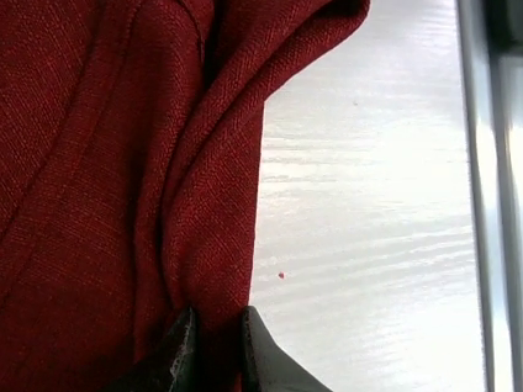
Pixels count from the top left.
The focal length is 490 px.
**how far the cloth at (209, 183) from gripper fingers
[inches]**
1.6

